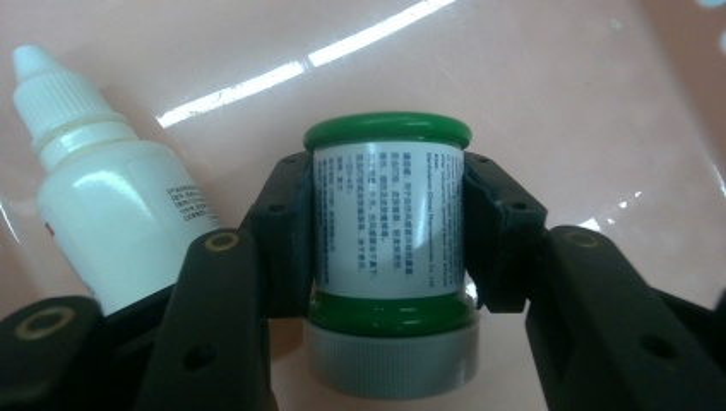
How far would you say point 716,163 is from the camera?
114mm

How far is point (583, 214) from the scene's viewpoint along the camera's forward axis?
11.2 cm

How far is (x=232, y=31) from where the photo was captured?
0.346 feet

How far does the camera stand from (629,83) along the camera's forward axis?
114mm

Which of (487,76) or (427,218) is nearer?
(427,218)

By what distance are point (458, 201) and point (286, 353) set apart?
0.065 metres

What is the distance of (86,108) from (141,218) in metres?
0.029

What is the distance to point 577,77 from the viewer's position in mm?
113

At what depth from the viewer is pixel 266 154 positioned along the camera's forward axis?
10.6cm

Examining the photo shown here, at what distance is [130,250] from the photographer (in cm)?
7.4

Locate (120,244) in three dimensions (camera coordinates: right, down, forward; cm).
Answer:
(-4.8, 0.8, 7.4)

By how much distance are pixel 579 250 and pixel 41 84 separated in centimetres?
11.3

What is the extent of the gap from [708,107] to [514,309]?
0.095m

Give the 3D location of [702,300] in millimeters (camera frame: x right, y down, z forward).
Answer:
(106, 30, 114)

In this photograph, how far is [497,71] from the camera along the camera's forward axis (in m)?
0.111

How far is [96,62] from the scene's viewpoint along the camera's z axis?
0.102m

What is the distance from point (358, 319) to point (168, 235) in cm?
4.3

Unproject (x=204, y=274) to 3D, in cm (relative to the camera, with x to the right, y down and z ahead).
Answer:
(-2.5, 1.1, 5.8)

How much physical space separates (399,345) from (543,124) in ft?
0.270

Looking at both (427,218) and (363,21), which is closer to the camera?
(427,218)

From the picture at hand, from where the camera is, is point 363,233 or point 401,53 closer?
point 363,233
